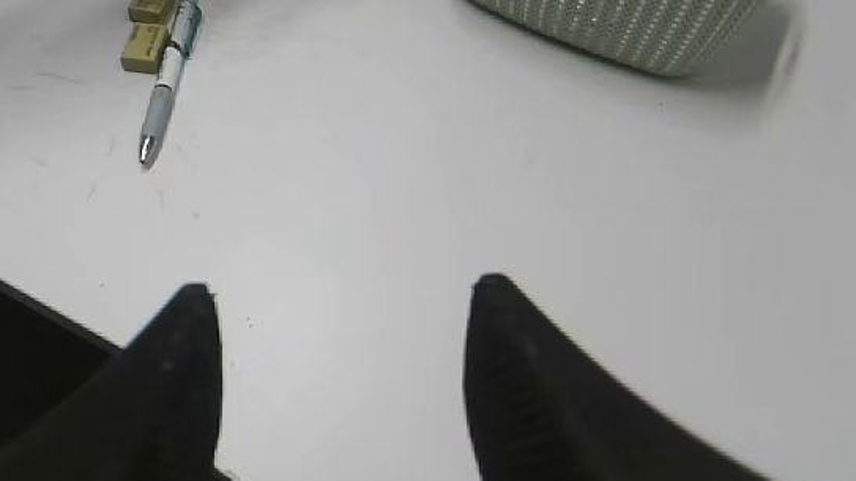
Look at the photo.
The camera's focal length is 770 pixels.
Seen from the camera, to align the gripper with the tan eraser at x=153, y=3, should I move the gripper left or right? Answer: Left.
Suppose the tan eraser stays put and the gripper edges left from the camera's view. Does the gap between them shrink? Answer: Yes.
